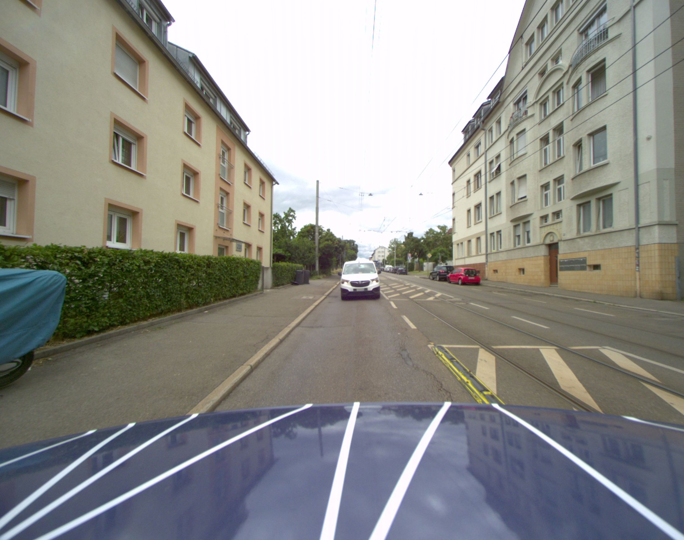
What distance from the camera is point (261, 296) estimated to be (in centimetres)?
1281

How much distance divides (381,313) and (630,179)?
12.9 meters

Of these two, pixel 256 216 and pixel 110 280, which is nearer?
pixel 110 280

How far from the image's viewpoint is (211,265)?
870 cm

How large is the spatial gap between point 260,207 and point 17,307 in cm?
1830

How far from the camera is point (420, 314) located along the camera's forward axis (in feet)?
27.3

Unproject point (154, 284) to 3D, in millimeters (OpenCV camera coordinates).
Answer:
(-4233, 320, 6388)

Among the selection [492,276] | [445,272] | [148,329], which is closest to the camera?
[148,329]

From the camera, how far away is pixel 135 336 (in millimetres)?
5796

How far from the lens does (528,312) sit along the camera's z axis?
8.52 metres

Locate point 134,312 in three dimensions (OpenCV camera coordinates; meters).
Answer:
(-4.38, 0.89, 6.00)

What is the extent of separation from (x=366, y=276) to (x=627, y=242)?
11681mm

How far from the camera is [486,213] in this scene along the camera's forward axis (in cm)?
2427

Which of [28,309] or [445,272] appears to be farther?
[445,272]

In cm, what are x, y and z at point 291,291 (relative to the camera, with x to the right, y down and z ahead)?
(-286, 125, 1568)

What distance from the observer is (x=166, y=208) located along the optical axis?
10.7 m

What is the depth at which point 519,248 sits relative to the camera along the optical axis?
63.2 feet

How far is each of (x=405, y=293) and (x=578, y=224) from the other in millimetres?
10191

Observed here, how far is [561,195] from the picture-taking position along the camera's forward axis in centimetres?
1573

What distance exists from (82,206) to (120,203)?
1.20 meters

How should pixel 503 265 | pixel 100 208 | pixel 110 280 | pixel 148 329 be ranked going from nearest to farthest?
pixel 110 280 < pixel 148 329 < pixel 100 208 < pixel 503 265

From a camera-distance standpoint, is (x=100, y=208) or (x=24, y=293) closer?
(x=24, y=293)

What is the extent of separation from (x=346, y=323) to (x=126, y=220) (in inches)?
316
